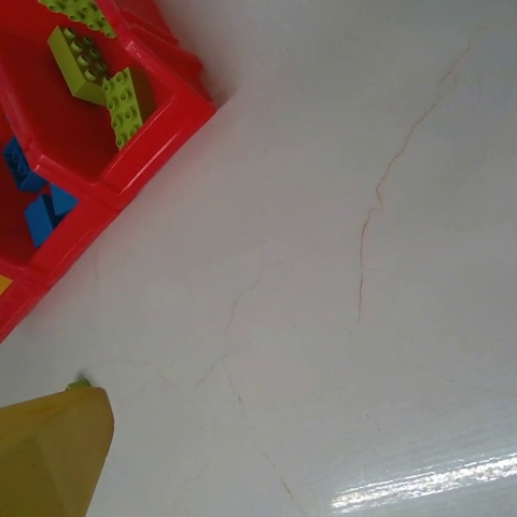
Q1. If you convert top-origin pixel y to y-up coordinates using y' = height - y, which has the smaller y', the blue lego @ 42,220 or the green brick @ 78,58?
A1. The blue lego.

Q2. Would the NumPy slice img[:, :img.shape[1] // 2] include the green brick @ 78,58?
A2. Yes.

Q3. If you faced the camera, which of your ears, right or left, would be farther from the blue lego @ 42,220?
A3. Left.

Q4. If you index the photo as a matrix with rows counted from the top, does the blue brick @ 61,210 sit in an earlier row than the green brick @ 78,58?
A4. No.

Q5. To put the blue lego @ 42,220 at the image centre by sliding the object itself, should it move left or right?
A5. Right.

